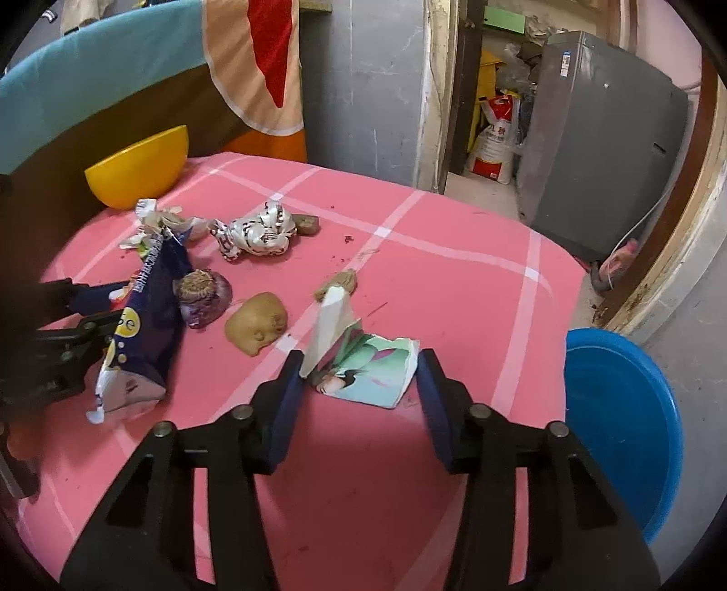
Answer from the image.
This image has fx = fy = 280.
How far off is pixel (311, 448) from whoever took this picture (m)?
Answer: 0.099 m
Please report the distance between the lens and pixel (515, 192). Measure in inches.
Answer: 47.5 in
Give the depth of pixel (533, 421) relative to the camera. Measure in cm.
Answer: 9.2 cm
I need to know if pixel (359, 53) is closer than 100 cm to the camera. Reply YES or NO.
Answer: YES
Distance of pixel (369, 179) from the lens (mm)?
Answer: 249 mm
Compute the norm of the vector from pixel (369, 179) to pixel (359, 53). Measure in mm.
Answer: 428 mm
